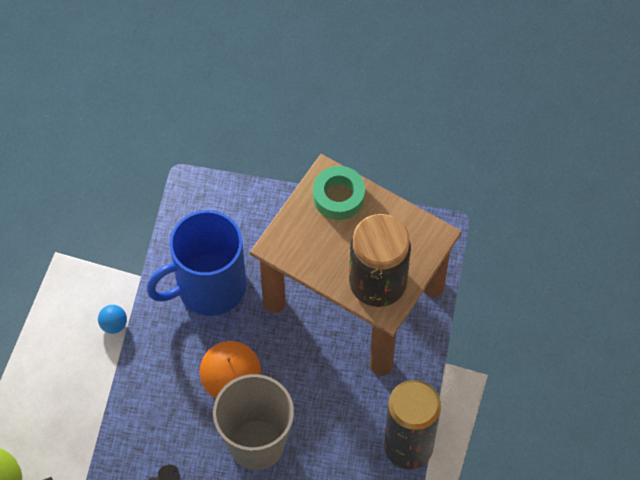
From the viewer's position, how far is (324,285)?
65.35 inches

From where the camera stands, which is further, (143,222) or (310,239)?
(143,222)

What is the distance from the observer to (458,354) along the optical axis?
8.332ft

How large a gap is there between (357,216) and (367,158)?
1010 mm

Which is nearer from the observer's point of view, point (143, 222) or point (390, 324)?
point (390, 324)

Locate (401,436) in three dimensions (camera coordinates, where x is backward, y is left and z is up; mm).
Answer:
(-1623, -83, -200)

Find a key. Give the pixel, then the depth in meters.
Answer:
(167, 473), 1.707 meters

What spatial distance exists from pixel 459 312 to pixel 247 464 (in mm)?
942

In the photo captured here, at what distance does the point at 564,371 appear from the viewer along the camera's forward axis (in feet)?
8.289

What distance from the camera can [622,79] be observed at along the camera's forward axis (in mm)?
2768

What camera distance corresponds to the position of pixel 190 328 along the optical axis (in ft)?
5.859

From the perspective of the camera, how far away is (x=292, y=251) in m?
1.678

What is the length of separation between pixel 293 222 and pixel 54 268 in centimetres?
30.7

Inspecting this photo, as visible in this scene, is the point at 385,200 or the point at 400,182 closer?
the point at 385,200

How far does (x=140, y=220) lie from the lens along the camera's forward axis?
2647 mm

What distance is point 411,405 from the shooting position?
1.602 metres

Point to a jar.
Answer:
[379,260]

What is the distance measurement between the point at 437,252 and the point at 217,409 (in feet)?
0.924

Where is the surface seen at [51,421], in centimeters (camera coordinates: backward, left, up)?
(-173.8, 29.2, -19.7)
